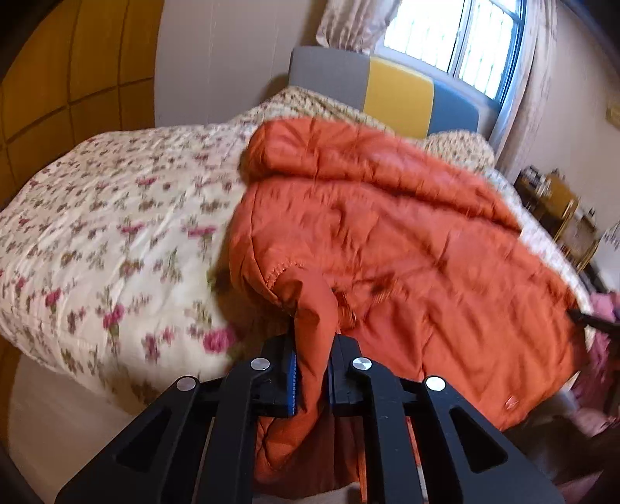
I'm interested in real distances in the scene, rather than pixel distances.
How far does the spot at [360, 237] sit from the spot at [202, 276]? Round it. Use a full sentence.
The straight-line distance between the spot at [202, 276] and the spot at [360, 237] is 14cm.
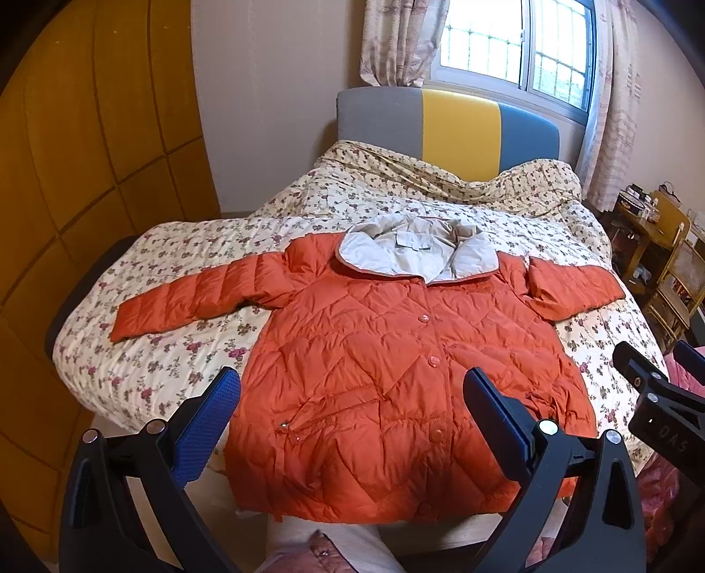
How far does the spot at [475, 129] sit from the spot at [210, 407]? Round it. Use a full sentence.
The straight-line distance between the spot at [210, 407] and the spot at [475, 129] is 133cm.
